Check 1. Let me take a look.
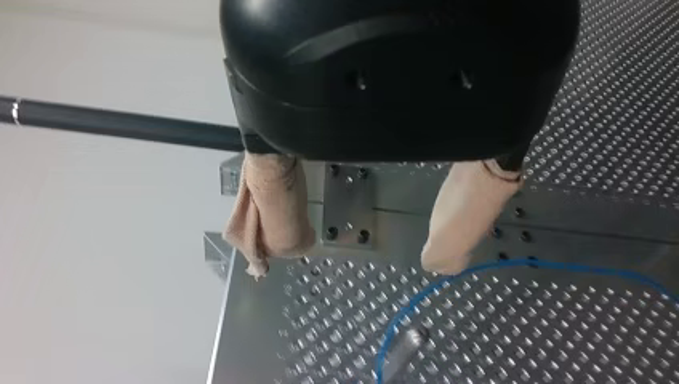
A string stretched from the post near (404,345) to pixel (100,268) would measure 30.4cm.
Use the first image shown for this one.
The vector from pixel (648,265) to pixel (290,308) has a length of 37.7cm.
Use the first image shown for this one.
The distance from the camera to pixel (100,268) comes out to 43.0cm.
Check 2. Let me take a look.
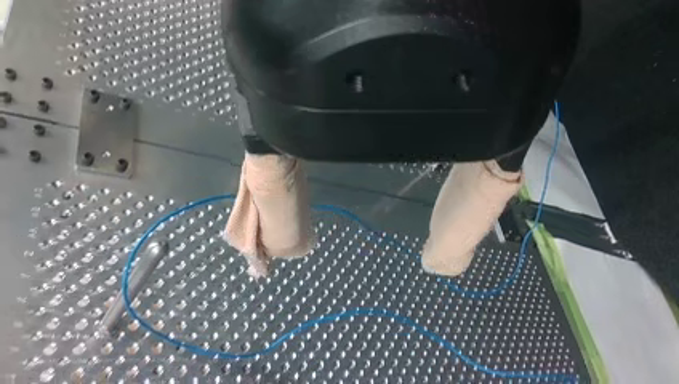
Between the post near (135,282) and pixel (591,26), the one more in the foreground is the post near (135,282).
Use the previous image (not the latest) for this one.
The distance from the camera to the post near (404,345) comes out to 25.3cm.
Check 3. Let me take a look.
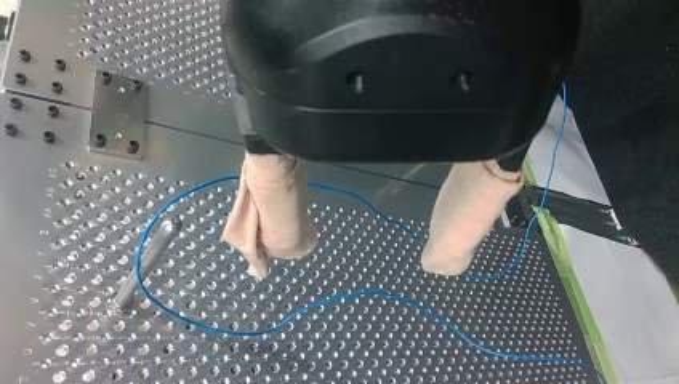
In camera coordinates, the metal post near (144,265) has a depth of 34.9cm.
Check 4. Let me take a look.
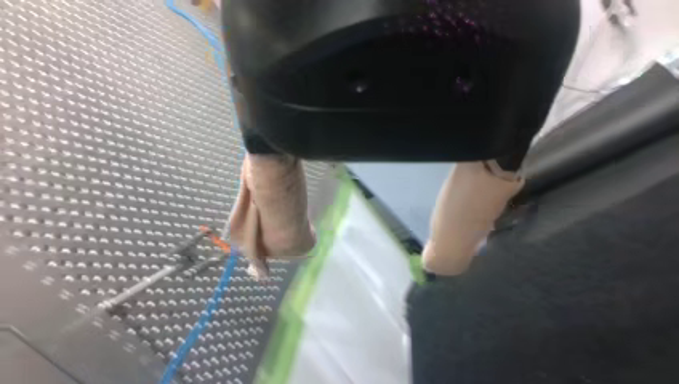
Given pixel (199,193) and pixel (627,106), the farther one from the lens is pixel (627,106).
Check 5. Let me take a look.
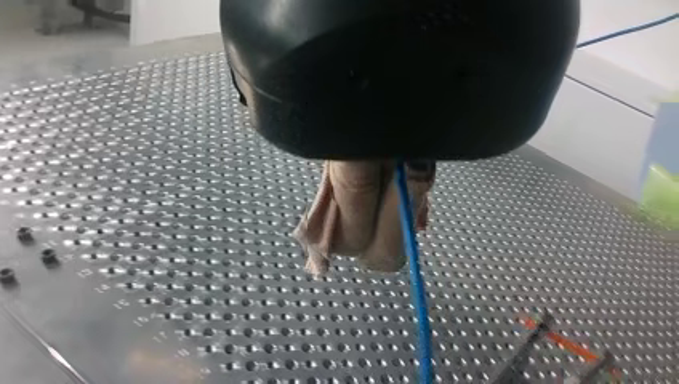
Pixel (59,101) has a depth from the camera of 51.6cm.
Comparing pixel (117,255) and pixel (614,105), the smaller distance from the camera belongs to pixel (117,255).
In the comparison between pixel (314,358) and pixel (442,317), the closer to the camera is pixel (314,358).
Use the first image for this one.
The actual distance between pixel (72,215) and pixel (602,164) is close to 58.9cm.
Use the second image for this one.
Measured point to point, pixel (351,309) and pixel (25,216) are 33.3cm apart.
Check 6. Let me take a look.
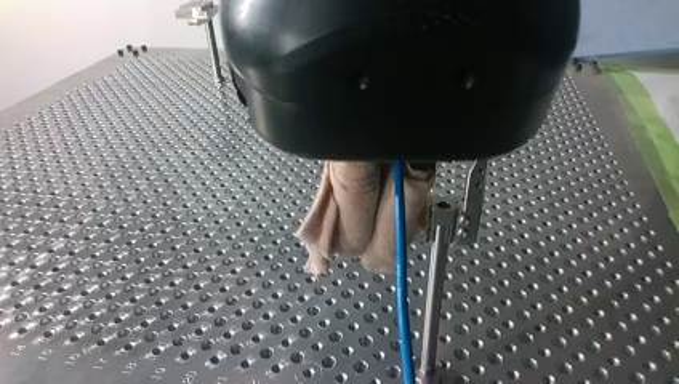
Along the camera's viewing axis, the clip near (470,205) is 21.3cm out.
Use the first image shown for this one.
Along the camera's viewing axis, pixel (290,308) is 41.1cm out.
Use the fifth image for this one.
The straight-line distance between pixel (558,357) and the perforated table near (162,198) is 38.3cm.
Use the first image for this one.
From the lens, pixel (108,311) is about 40.3cm away.
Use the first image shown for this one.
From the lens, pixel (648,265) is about 50.9cm away.
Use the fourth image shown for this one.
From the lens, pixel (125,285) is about 51.5cm away.
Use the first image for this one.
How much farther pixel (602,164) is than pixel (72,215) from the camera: 13.3cm.
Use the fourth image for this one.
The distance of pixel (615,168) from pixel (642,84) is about 25.2cm.
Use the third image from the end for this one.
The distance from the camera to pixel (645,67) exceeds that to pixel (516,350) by 50.2cm.
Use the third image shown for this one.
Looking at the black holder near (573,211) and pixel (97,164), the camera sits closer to pixel (97,164).
